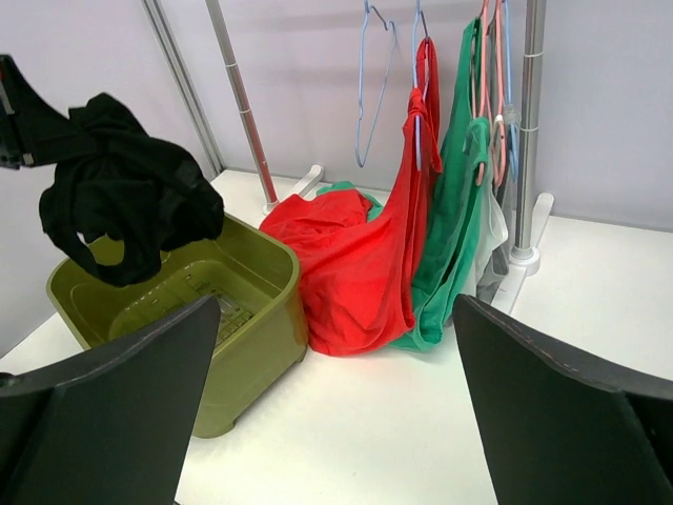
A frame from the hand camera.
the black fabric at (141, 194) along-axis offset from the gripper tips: 276 millimeters.
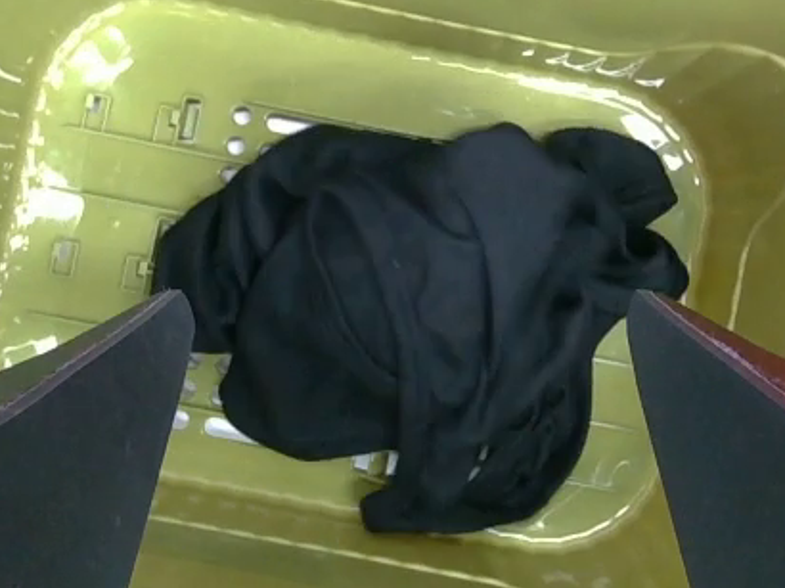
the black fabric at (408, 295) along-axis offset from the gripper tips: 86 millimeters.
